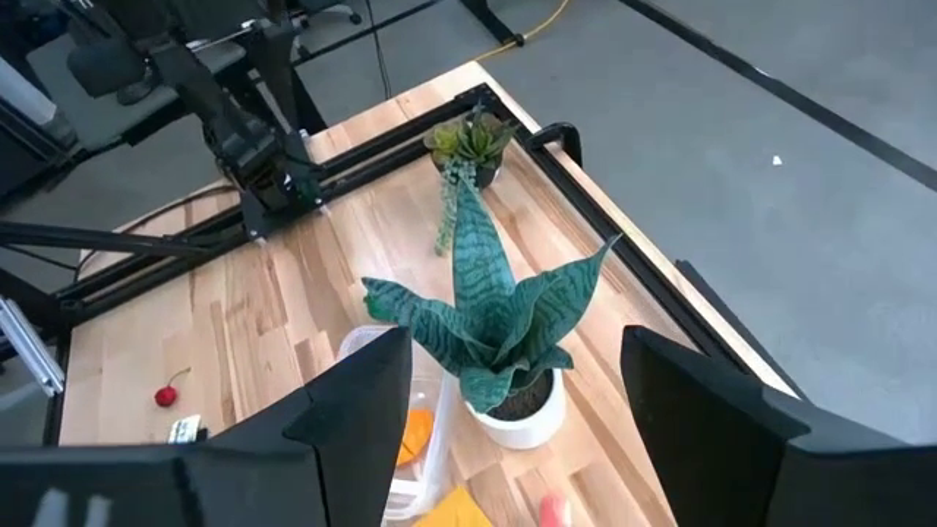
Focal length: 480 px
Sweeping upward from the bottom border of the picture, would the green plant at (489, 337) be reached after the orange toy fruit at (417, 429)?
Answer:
yes
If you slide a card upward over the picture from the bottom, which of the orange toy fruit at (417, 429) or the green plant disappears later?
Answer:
the green plant
